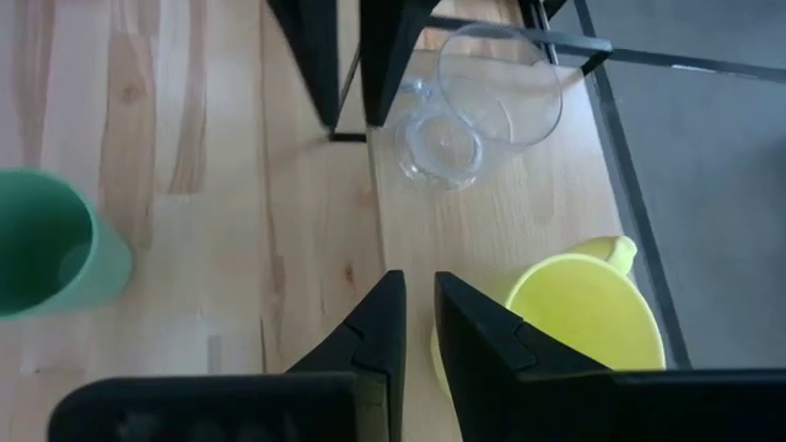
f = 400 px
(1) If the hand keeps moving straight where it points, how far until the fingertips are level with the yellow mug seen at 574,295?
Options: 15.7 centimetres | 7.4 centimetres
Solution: 7.4 centimetres
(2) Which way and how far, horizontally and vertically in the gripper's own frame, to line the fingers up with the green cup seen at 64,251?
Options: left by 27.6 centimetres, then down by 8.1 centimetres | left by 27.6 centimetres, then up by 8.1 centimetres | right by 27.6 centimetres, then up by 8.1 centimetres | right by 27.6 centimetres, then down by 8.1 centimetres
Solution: left by 27.6 centimetres, then down by 8.1 centimetres
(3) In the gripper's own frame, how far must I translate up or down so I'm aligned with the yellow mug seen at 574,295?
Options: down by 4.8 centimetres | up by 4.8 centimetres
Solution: down by 4.8 centimetres
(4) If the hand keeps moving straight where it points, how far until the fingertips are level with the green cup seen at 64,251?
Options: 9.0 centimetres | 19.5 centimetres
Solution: 19.5 centimetres
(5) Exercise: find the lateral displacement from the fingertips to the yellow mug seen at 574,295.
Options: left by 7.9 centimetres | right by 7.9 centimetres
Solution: right by 7.9 centimetres
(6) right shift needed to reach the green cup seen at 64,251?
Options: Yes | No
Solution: No
